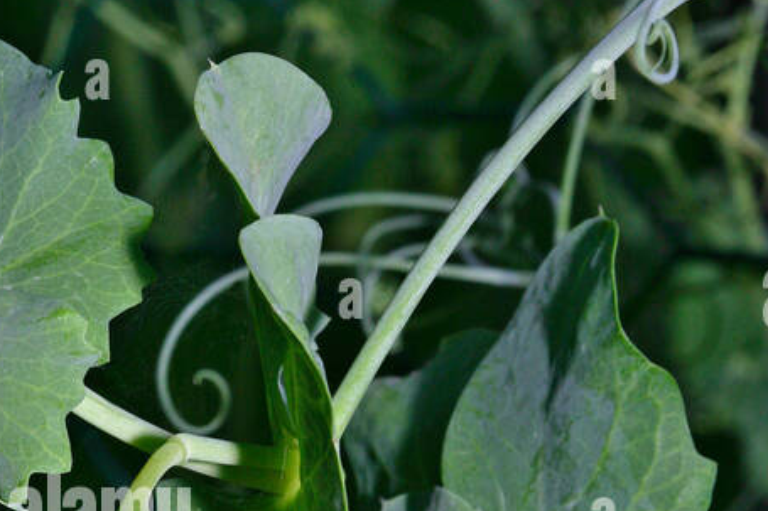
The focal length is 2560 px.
Could you check which is nearer to the camera, the green stem near (475, 208) or the spot at pixel (615, 171)?
The green stem near (475, 208)
How far off is the spot at pixel (579, 157) from whoever took this picture?
325 mm
which of the spot at pixel (643, 171) and the spot at pixel (10, 371) does the camera see from farther away
The spot at pixel (643, 171)
how far is it the spot at pixel (615, 171) to the green stem near (475, 208)
126 mm
How distant is the spot at pixel (10, 371) from the spot at pixel (643, 171)?
155 mm
